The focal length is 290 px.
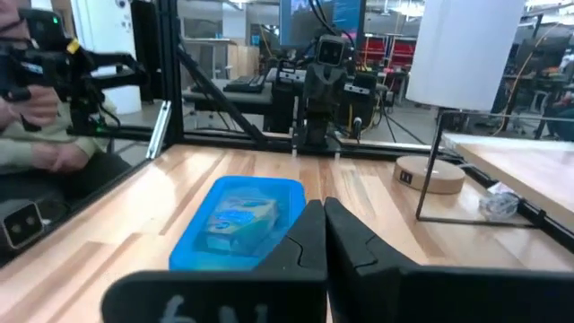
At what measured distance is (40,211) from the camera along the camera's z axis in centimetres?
37.2

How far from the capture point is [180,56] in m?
0.689

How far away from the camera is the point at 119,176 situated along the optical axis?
21.79 inches

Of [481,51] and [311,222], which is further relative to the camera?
[481,51]

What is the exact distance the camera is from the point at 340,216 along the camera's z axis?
87mm

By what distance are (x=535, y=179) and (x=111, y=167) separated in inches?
52.62

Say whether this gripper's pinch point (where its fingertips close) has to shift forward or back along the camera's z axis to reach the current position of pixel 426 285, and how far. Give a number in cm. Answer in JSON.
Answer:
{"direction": "back", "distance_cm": 7.2}

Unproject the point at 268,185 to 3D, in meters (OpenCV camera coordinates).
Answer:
(-0.030, 0.032, 0.432)

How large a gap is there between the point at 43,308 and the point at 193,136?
54.4cm

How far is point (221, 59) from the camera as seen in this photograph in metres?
3.898

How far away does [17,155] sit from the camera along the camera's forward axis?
38.58 inches

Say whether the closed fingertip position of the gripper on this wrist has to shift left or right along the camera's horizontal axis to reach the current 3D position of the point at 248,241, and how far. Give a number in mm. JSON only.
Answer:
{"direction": "left", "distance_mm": 54}

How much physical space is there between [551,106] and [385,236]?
16.032 ft

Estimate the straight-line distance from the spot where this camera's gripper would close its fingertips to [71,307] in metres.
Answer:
0.301

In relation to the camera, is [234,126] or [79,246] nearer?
[79,246]

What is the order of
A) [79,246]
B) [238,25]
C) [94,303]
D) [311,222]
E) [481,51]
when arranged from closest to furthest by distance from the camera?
1. [94,303]
2. [311,222]
3. [79,246]
4. [481,51]
5. [238,25]

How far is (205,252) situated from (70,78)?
0.677 meters

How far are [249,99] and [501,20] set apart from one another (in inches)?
33.07

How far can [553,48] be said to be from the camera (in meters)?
3.777

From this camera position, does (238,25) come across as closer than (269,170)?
No

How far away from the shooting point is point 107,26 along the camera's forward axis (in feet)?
11.334

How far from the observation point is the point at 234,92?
1202 millimetres

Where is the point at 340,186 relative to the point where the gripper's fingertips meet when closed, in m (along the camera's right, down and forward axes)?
(0.093, 0.026, 0.472)

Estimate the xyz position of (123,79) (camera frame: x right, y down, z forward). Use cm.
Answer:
(-50.7, -25.9, 88.5)

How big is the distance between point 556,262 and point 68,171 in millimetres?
1411

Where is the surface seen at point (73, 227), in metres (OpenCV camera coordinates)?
(-0.294, 0.087, 0.394)

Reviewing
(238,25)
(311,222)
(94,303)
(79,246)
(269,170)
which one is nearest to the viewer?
(94,303)
